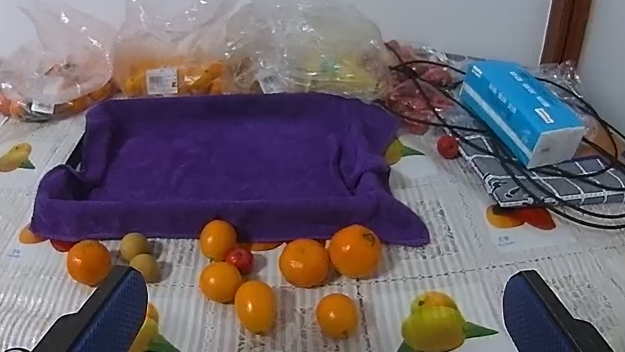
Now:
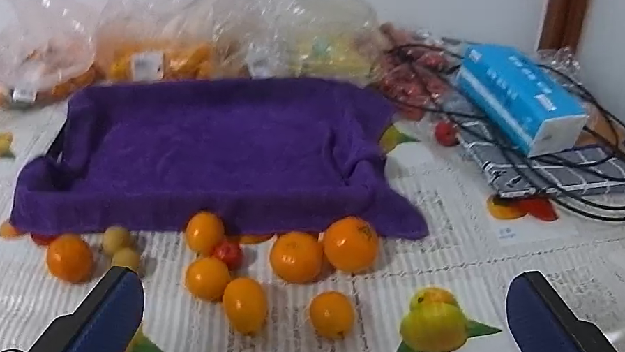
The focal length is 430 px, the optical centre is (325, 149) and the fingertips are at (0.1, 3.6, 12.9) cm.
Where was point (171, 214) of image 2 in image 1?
[186, 222]
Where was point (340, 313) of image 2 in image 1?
[344, 314]
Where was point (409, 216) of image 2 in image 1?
[412, 224]
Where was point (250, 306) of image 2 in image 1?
[260, 307]
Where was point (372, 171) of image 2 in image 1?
[376, 182]
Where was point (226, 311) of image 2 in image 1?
[237, 312]
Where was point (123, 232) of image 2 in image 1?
[141, 239]
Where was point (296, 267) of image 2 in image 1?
[304, 271]
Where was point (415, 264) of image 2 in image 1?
[416, 269]
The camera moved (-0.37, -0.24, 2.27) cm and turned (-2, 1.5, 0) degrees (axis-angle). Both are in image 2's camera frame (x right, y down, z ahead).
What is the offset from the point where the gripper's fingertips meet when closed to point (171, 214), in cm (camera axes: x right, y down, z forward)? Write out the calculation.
Same point in image 1: (186, 222)
Lens distortion: small
With the camera's turn undone = (186, 222) rotated by (2, -1.5, 0) degrees = (174, 207)
Parallax in y = 207 − 214 = -7 px, too small to triangulate
Depth by eye ≈ 34.9 cm
Right of the camera ≈ -13.2 cm
Down from the camera ≈ 5.5 cm
Offset = (right, down, depth) − fingertips = (-13.2, 5.5, 34.9) − (0.1, 3.6, 12.9) = (-13.3, 1.9, 22.0) cm
Would the fingertips close on that exact spot? no
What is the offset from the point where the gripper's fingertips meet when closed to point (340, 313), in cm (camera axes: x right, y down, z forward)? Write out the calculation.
Same point in image 1: (344, 314)
Lens distortion: too large to triangulate
Depth by eye ≈ 28.0 cm
Right of the camera ≈ 1.0 cm
Down from the camera ≈ 11.2 cm
Offset = (right, down, depth) − fingertips = (1.0, 11.2, 28.0) − (0.1, 3.6, 12.9) = (0.9, 7.6, 15.1) cm
Would the fingertips close on that exact spot? no
